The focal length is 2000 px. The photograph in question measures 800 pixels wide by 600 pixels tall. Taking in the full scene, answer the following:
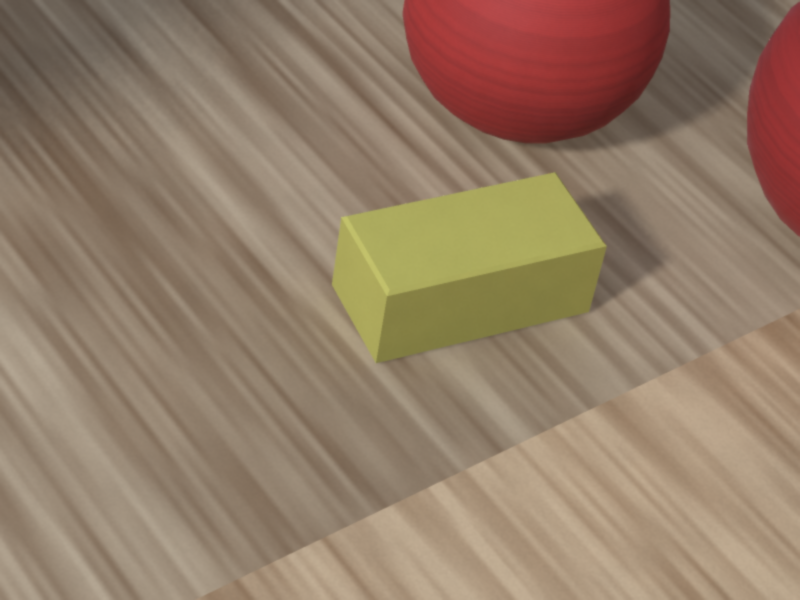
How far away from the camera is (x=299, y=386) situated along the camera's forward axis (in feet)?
1.450

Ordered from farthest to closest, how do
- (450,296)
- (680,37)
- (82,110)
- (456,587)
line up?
(680,37), (82,110), (450,296), (456,587)

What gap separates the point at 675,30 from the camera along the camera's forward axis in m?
0.551

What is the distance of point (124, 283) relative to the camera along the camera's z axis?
0.457 meters

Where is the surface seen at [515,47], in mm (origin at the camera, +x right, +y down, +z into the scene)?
(27, -59, 468)

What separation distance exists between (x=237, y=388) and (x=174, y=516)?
0.126ft

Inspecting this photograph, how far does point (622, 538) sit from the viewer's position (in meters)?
0.421

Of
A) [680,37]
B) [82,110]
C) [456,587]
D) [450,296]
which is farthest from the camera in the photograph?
[680,37]

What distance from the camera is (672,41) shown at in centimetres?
54.8

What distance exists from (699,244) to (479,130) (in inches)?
2.42

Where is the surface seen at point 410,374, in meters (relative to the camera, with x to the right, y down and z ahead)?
(0.002, 0.017, 0.448)

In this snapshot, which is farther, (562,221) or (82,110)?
(82,110)

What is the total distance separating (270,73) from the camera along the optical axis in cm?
51.7

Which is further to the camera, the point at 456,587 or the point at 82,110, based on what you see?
the point at 82,110

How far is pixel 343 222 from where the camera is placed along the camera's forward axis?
44.8 cm

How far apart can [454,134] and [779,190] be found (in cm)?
8.8

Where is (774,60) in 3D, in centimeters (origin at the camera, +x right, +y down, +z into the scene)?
(8.7, -5.5, 46.3)

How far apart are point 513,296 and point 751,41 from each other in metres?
0.142

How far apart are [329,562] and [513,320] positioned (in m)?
0.081

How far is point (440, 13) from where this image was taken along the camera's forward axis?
18.74 inches

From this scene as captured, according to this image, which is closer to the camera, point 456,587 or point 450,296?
point 456,587

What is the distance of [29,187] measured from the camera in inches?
18.74

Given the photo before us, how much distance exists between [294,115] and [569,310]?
0.303ft
